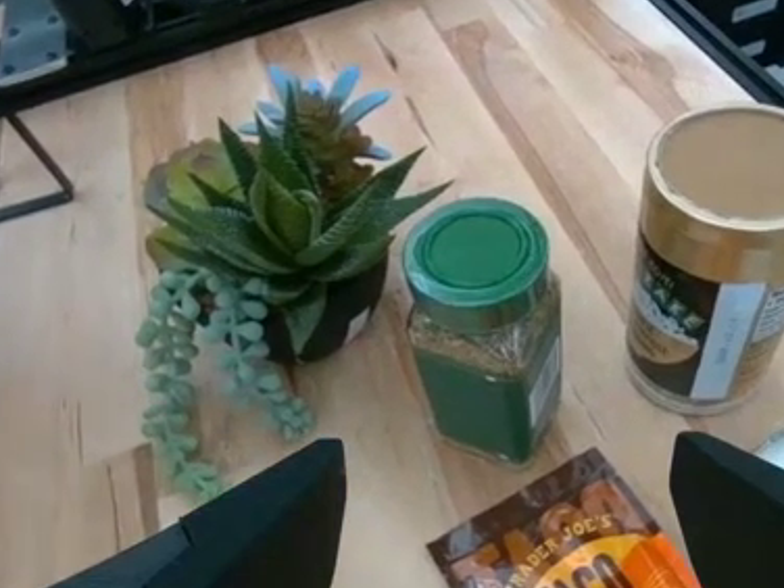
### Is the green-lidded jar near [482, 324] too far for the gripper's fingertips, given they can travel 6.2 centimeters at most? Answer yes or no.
Yes

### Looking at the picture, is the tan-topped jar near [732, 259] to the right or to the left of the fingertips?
right

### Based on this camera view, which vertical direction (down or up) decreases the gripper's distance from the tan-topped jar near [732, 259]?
up

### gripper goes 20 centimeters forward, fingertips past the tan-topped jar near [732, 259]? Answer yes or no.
Yes

